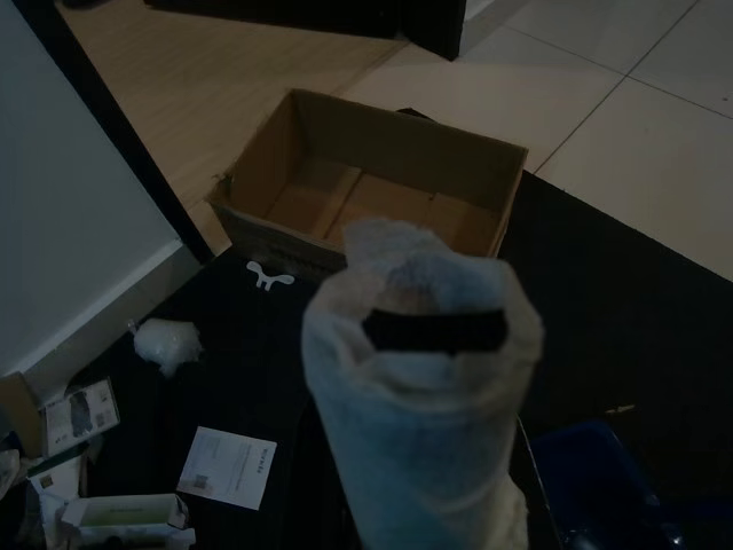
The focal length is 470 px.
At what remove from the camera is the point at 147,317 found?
2.646ft

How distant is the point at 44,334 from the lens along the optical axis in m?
0.68

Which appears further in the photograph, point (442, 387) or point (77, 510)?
point (77, 510)

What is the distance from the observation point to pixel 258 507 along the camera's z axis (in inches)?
25.20

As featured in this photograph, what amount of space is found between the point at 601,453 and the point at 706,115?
0.95 meters

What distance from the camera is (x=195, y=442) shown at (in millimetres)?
688

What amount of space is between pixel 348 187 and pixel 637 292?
56.3cm

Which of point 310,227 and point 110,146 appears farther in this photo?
point 310,227

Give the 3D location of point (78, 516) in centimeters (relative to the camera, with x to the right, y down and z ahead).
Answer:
(-39.5, 33.2, 62.1)

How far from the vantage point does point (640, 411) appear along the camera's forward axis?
0.68m

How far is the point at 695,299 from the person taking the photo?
0.77 m

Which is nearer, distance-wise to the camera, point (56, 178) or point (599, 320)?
point (56, 178)

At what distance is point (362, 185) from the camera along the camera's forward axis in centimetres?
94.6

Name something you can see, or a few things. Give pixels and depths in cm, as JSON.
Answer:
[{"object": "white wad", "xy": [163, 342], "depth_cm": 71.1}, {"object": "open brown cardboard box", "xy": [372, 189], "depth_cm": 93.9}, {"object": "white paper slip", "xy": [228, 468], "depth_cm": 66.7}, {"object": "black mat", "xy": [594, 309], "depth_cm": 77.2}]

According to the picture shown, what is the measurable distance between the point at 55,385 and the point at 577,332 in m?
0.84

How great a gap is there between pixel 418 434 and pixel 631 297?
2.616ft

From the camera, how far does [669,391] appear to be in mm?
689

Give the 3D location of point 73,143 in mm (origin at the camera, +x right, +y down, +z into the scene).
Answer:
(-358, -153, 556)
